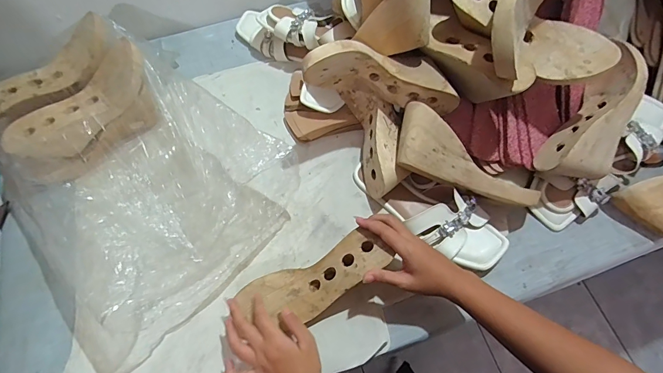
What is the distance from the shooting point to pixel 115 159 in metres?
0.533

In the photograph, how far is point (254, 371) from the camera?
435 millimetres

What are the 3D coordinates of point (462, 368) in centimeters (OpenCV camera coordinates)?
(39.9, 55.4, 112.1)

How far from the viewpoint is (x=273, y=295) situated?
0.497 metres

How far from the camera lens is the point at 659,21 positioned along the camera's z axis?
52.1 cm

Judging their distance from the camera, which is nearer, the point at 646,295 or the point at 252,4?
the point at 252,4

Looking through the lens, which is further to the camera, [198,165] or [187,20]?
[187,20]

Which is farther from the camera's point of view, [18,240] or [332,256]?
[18,240]

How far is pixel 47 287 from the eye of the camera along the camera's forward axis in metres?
0.527

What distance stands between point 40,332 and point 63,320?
32 millimetres

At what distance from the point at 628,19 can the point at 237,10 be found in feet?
2.223

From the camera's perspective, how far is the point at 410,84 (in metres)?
0.504

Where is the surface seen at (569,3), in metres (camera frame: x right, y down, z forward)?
(0.320, -0.246, 0.488)

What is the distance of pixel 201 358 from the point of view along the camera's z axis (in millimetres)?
481

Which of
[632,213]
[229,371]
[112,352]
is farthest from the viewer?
[632,213]

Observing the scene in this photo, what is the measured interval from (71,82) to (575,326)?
1.457 m

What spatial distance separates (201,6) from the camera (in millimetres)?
716

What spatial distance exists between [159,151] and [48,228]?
20.1 cm

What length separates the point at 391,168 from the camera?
0.531 m

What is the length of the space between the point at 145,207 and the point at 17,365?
258mm

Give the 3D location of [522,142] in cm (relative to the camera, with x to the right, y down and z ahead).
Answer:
(28.7, -6.6, 54.8)

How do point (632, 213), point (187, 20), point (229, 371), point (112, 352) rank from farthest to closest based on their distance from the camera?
point (187, 20) > point (632, 213) > point (112, 352) > point (229, 371)

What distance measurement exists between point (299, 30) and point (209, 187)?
0.304m
